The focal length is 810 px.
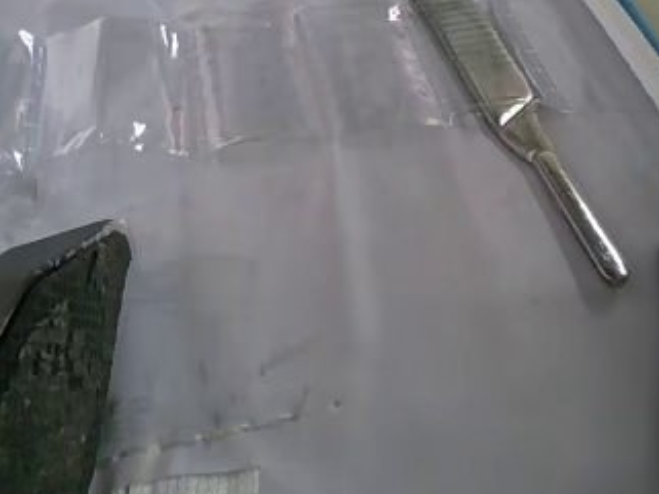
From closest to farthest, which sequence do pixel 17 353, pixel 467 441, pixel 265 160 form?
pixel 17 353
pixel 467 441
pixel 265 160

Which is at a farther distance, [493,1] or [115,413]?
[493,1]

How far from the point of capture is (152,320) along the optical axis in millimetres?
100

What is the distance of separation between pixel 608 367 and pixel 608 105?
42 millimetres

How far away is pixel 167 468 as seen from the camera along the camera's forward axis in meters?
0.09

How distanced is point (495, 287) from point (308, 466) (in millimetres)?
32

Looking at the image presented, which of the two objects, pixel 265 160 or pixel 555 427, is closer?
pixel 555 427

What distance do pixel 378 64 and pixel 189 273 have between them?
46 mm

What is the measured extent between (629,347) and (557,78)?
1.77 inches

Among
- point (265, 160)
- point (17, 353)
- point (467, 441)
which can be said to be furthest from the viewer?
point (265, 160)

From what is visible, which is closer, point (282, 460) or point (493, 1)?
point (282, 460)

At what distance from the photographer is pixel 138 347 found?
0.10 m

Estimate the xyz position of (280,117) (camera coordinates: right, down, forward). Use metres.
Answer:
(-0.007, -0.019, 0.117)

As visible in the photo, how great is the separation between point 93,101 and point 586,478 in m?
0.08

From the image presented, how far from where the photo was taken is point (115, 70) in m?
0.12

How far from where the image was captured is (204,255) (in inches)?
4.10

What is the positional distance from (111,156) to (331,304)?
0.128 feet

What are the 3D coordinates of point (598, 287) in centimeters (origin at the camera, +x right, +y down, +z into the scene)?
(3.3, 0.5, 10.0)

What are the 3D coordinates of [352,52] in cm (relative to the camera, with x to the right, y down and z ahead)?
(0.4, -3.1, 12.6)

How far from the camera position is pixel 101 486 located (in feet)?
0.29

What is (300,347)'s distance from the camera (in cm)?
9.6

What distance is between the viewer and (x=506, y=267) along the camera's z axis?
0.10m

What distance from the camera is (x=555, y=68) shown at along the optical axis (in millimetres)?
122
